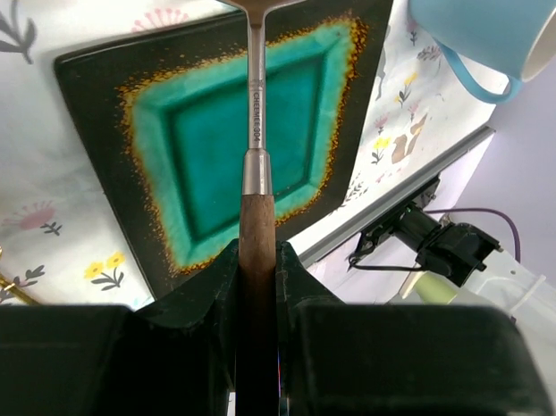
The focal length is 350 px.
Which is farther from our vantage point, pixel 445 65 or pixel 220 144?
pixel 445 65

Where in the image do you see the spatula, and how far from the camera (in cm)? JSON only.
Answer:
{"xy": [256, 125], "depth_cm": 11.5}

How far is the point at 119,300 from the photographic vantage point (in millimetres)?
269

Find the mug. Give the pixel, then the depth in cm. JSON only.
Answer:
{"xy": [482, 27], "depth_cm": 24.4}

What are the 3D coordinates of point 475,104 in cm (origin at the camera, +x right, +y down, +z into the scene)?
(29.8, -15.6, 53.0)

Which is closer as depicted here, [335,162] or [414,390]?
[414,390]

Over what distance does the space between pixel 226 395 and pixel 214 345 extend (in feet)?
0.09

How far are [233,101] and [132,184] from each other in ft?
0.25

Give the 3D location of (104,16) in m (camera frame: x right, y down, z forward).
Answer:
(-0.073, -0.081, 0.145)

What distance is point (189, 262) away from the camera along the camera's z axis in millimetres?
276

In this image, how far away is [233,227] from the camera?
293mm

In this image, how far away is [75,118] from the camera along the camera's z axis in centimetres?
14.7

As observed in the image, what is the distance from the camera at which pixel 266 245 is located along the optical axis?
0.11 m

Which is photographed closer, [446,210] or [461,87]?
[461,87]

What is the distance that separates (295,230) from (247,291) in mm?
235

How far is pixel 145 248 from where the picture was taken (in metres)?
0.22

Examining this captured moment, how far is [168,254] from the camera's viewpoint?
250 mm

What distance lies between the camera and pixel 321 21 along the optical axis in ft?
0.68

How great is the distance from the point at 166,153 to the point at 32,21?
86 millimetres
